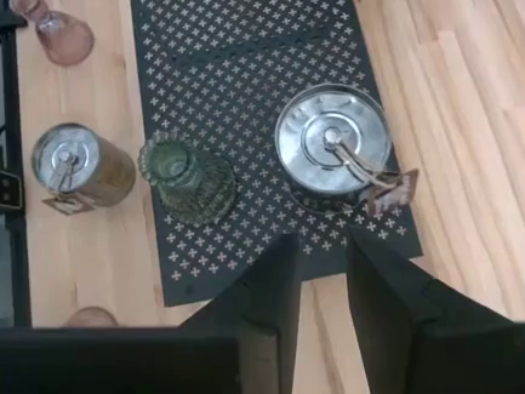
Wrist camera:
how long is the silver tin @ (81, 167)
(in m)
0.11 m

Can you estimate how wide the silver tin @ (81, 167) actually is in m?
0.07 m

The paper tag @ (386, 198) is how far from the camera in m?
0.26 m

